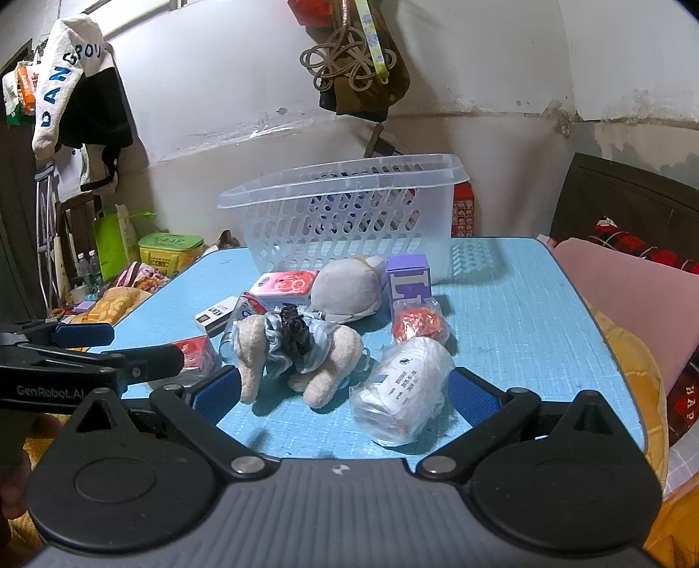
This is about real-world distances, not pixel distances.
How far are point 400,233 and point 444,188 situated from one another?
0.212 feet

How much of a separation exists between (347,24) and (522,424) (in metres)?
1.06

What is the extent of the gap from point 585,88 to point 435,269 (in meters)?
1.28

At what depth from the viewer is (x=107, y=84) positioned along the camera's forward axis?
86.5 centimetres

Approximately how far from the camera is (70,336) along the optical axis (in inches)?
7.02

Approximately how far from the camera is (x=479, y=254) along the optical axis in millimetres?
406

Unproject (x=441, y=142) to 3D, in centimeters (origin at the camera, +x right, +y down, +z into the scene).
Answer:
(35.7, -56.6, 109.2)

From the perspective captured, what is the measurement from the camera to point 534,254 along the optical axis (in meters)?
0.38

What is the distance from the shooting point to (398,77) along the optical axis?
0.80 meters

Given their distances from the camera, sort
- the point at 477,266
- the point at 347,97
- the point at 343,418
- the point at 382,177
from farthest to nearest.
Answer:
the point at 347,97 → the point at 477,266 → the point at 382,177 → the point at 343,418

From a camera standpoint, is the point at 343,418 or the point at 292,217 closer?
the point at 343,418

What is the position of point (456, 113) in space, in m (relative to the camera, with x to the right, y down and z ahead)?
(0.412, -0.671, 1.037)

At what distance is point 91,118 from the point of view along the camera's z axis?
0.84 m

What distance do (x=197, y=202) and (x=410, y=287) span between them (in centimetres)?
121.3

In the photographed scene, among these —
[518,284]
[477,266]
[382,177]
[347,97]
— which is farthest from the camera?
[347,97]

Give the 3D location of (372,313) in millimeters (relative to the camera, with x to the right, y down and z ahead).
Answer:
(24, 18, 290)

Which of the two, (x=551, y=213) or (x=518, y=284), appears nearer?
(x=518, y=284)

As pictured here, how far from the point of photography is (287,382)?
0.769 feet

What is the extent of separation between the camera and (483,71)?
3.103 feet

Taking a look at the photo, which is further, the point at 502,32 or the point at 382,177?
the point at 502,32

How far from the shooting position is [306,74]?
0.99 m

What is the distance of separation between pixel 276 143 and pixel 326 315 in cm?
103.3

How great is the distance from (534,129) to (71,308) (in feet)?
7.07
